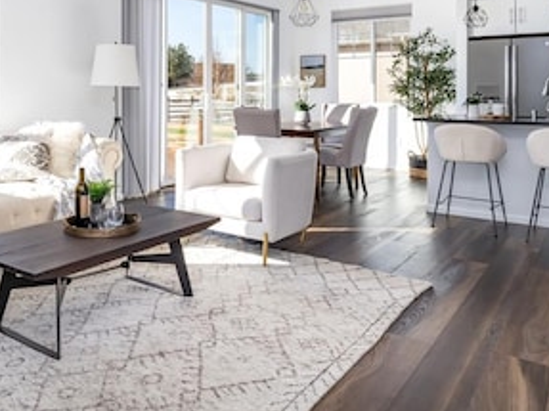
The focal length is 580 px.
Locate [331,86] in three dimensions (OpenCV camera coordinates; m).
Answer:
(0.84, -1.85, 8.96)

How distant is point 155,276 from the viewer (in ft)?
11.8

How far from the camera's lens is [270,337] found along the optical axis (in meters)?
2.85

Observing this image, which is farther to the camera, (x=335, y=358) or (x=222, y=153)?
(x=222, y=153)

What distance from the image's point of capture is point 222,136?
25.3 feet

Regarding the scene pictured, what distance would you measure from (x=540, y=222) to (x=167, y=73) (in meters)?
4.03

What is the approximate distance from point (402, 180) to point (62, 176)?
15.4ft

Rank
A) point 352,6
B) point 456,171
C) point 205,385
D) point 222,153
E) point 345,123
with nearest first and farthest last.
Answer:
1. point 205,385
2. point 222,153
3. point 456,171
4. point 345,123
5. point 352,6

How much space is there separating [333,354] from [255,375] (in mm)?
412

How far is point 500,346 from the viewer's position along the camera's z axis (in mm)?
2944

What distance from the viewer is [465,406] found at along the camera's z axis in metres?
2.41

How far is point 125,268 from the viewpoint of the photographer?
370 centimetres

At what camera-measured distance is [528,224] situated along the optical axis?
17.7 feet

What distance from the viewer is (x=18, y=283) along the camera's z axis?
263 centimetres

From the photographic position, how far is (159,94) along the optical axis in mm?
6265

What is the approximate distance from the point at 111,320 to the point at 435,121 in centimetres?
379

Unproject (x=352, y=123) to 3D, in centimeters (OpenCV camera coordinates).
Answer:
(78, -87, 612)

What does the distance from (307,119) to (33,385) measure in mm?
4834

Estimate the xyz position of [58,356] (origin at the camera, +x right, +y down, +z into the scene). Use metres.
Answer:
(-0.94, 0.65, 2.47)

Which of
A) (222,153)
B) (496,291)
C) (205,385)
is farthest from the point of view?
(222,153)

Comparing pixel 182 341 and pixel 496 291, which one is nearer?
pixel 182 341

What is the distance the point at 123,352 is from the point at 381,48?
7.06 meters
